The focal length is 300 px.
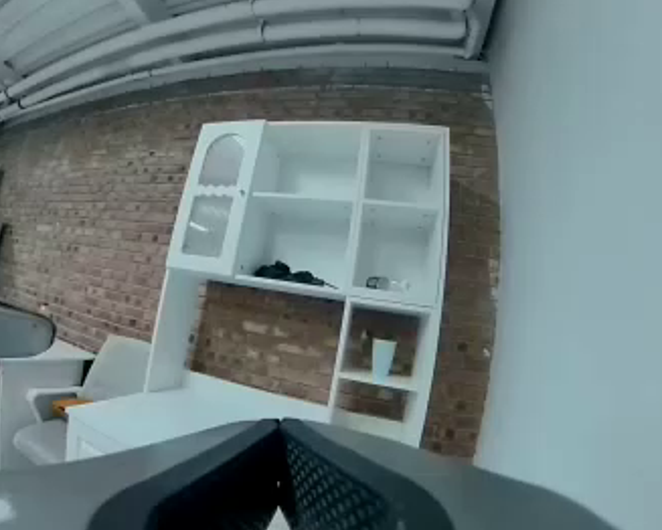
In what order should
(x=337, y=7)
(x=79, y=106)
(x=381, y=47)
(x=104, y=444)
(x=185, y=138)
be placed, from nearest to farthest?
1. (x=104, y=444)
2. (x=337, y=7)
3. (x=381, y=47)
4. (x=185, y=138)
5. (x=79, y=106)

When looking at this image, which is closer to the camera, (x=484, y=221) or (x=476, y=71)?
(x=484, y=221)

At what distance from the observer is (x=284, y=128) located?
1173mm

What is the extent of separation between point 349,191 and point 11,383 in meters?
1.726

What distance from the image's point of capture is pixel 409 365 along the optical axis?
1.201 meters

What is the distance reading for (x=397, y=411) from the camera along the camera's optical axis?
118.8 cm

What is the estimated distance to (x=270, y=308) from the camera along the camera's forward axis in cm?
133.2

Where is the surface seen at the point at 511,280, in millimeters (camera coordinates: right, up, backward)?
(710, -54, -1142)

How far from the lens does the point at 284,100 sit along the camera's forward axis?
5.154 ft

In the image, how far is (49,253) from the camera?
62.23 inches

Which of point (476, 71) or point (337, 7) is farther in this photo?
point (476, 71)

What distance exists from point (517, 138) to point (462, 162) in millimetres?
276

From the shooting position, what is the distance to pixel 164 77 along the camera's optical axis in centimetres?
171.8

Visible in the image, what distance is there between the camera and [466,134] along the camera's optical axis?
4.616 ft

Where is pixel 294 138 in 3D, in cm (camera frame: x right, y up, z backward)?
(-14.4, 53.4, -123.2)

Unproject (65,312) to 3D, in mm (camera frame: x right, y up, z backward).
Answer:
(-1646, -288, -1468)

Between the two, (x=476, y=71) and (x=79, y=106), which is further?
(x=79, y=106)

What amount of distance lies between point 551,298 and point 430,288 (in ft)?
1.241

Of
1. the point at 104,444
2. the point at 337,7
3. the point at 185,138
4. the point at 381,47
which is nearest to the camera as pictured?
the point at 104,444

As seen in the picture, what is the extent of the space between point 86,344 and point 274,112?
5.682ft

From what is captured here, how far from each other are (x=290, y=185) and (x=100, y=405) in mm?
1158

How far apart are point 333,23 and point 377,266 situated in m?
1.190

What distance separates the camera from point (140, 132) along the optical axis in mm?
1674
